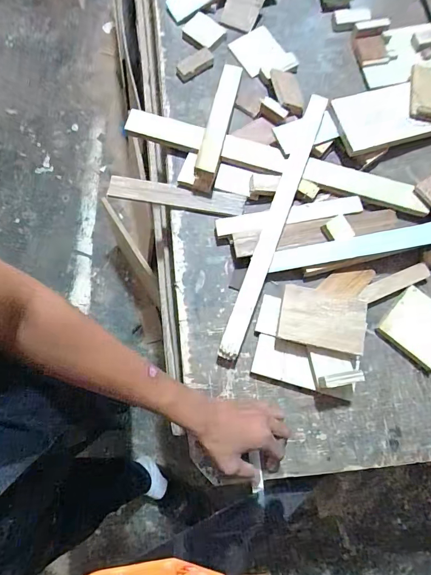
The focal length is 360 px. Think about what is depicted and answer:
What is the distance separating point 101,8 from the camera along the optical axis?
5.647 ft

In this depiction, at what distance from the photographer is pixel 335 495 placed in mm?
1307

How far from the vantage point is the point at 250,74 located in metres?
0.67

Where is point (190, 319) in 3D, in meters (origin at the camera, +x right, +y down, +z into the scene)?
(-0.041, 0.051, 0.580)

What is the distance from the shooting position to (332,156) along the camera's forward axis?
62.8 cm

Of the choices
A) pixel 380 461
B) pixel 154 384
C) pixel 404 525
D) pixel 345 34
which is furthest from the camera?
pixel 404 525

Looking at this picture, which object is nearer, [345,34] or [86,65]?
[345,34]

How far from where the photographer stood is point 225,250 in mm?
596

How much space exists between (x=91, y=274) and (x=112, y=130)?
0.66m

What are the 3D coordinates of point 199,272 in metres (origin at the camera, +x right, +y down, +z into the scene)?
(-0.026, -0.025, 0.594)

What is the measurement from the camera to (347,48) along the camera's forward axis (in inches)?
26.45

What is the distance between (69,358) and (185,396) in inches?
5.81

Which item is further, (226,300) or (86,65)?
(86,65)

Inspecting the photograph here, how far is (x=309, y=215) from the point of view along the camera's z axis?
58.9 cm

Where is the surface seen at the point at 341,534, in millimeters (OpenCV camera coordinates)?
(447, 878, 1285)

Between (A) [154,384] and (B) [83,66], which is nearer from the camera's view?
(A) [154,384]

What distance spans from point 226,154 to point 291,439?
467 mm

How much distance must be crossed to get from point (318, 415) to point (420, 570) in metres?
1.22

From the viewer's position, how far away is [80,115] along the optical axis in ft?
5.31

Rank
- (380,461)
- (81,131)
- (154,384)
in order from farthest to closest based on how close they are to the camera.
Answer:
(81,131) > (380,461) > (154,384)

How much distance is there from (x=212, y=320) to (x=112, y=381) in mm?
217

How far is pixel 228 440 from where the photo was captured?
46.3cm

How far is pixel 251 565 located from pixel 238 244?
4.078ft
